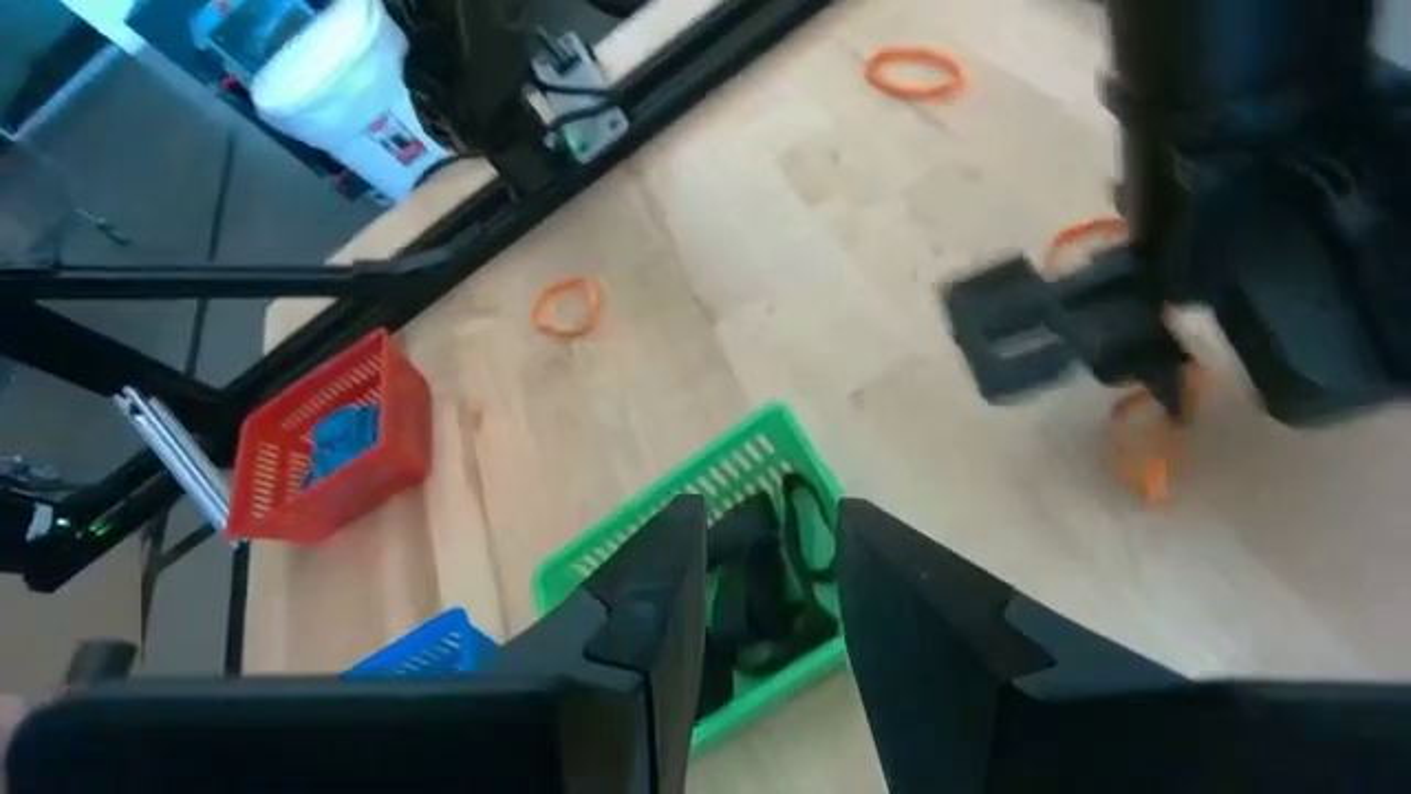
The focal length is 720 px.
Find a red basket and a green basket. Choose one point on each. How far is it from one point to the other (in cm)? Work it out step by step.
Red basket: at (281, 510), depth ≈ 48.1 cm
Green basket: at (741, 466), depth ≈ 34.6 cm
Offset in the image plane ≈ 30.9 cm
Depth offset = 48.1 − 34.6 = 13.5 cm
Total distance = √(offset in the image plane² + depth offset²) = √(30.9² + 13.5²) = 33.7 cm
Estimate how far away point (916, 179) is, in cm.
42.6
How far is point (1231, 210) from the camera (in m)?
0.191
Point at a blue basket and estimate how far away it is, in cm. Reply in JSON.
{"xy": [444, 649], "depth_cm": 37.5}
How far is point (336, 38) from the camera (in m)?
1.924
